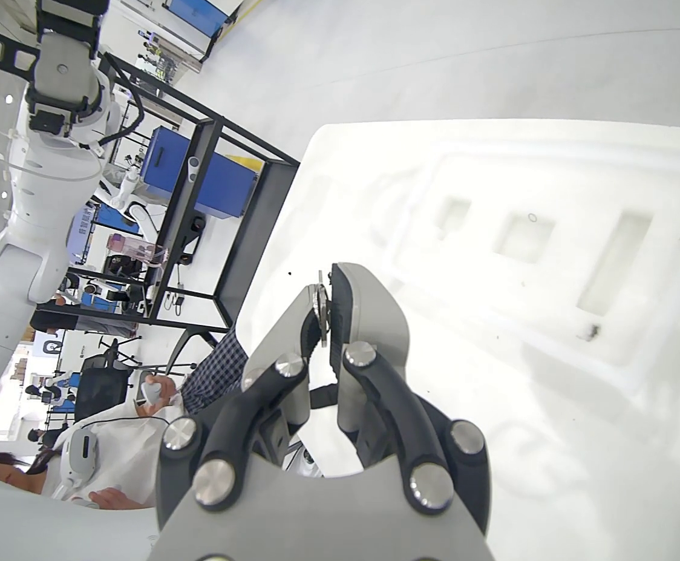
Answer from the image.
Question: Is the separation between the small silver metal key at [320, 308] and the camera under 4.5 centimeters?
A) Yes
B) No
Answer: B

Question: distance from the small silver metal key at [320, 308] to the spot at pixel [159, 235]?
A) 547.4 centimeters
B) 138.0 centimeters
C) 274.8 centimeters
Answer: B

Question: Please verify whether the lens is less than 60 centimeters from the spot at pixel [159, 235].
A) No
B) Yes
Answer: A

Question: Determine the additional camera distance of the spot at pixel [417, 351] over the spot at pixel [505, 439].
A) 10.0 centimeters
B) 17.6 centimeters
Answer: A

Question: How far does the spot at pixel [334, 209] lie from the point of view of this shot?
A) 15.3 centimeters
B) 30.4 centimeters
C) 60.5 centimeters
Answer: C

